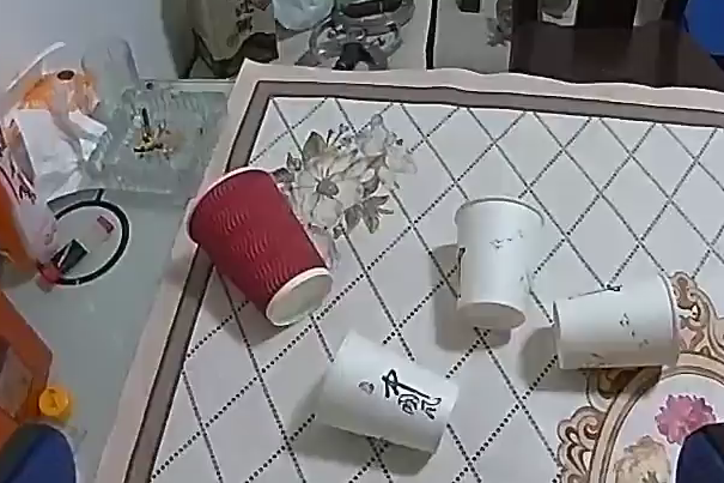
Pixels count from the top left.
What is the longest dimension of the white paper cup at pixel x=375, y=392 (inches)?
3.5 inches
I'm curious how wide the white paper cup at pixel x=375, y=392 is. Use inches.
2.4 inches
the plain white cup at pixel x=500, y=235 how wide
Use inches.
2.4 inches
To grasp the red paper cup at pixel x=248, y=229, what opening width is needed (inches)?
2.9 inches
Which object is physically larger, the plain white cup at pixel x=500, y=235 or the red paper cup at pixel x=248, y=229?
the red paper cup
Please give distance of the white paper cup at pixel x=375, y=392 from the plain white cup at pixel x=500, y=235. Use inches.
6.3 inches
